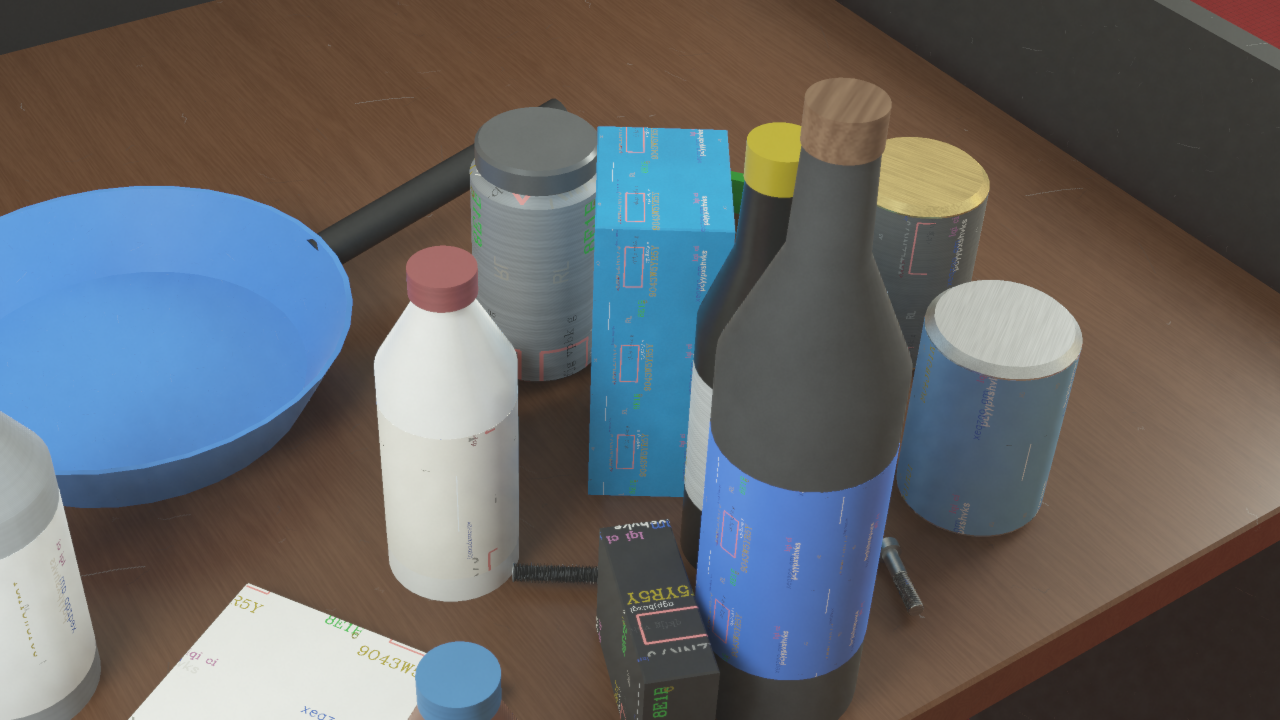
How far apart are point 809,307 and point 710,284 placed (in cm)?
16.2

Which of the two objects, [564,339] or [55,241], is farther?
[55,241]

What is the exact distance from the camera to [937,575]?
84.1 cm

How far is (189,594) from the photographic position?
81.3cm

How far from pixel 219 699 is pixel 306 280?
0.285m

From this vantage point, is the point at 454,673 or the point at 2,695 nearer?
the point at 454,673

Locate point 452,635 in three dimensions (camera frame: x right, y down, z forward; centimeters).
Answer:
(-8.6, 12.7, 80.0)

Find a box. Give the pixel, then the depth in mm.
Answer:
(651, 297), 794 mm

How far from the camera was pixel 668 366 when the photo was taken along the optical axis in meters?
0.820

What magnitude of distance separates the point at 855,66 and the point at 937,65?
9.9 cm

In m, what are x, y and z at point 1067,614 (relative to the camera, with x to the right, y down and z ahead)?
(0.203, 0.121, 0.824)

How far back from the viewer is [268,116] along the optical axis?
113.6 centimetres

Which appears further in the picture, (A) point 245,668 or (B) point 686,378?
(B) point 686,378

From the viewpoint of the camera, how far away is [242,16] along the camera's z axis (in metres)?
1.237

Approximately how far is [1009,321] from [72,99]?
0.655 m

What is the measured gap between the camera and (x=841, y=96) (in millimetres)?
600

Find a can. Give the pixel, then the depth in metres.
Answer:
(987,406), 0.804 metres

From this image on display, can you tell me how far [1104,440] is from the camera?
0.921 meters

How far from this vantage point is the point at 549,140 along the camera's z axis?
2.865 ft
